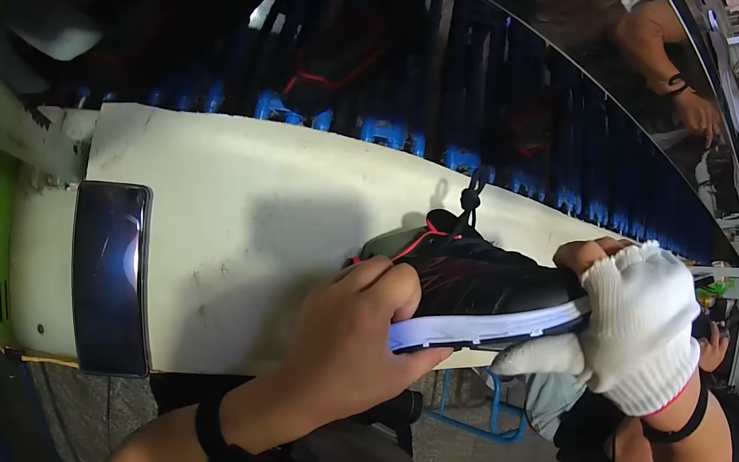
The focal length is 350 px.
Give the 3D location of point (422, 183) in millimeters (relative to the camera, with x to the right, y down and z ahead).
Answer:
(60, -55, 397)

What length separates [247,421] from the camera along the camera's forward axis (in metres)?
0.199

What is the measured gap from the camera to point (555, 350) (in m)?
0.177

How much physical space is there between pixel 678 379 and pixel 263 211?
14.09 inches

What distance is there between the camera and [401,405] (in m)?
0.452

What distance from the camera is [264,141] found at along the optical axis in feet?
1.045

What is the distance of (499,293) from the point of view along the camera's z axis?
20.6 cm

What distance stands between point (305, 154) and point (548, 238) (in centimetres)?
39.7

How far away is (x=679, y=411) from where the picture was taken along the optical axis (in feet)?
0.455

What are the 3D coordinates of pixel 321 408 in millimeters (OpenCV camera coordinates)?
(-36, 113, 205)

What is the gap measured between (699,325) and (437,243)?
800 mm

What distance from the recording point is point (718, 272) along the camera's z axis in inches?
30.53

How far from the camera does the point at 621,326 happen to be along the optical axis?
145mm

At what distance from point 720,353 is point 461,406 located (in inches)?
47.24

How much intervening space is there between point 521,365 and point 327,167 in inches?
10.07

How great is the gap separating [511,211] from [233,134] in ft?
1.217

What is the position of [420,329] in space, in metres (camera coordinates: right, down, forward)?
(0.034, 0.069, 0.235)

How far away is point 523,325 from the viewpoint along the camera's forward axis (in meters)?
0.186
